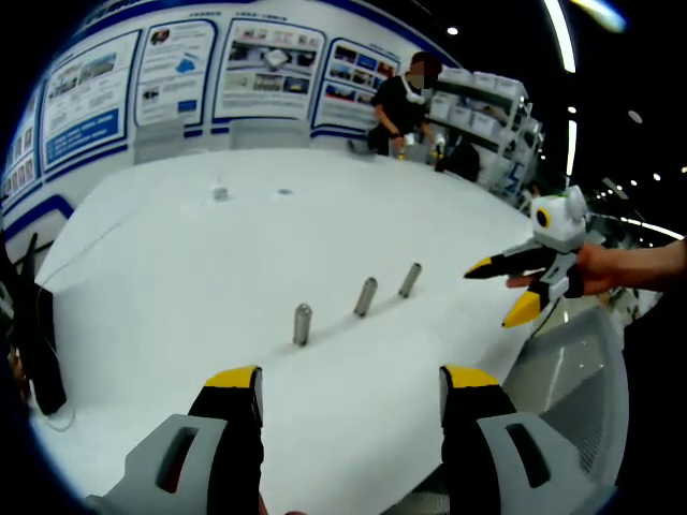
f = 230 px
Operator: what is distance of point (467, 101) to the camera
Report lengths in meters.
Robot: About 2.653 m.
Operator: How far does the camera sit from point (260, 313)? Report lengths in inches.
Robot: Maybe 9.9 in.
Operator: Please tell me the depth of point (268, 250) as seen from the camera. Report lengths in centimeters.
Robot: Estimated at 34.8 cm.
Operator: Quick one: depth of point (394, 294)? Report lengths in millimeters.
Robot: The depth is 329 mm.
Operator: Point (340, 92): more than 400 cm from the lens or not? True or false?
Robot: False.
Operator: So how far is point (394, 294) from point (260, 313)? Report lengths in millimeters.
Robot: About 190 mm, straight-line.
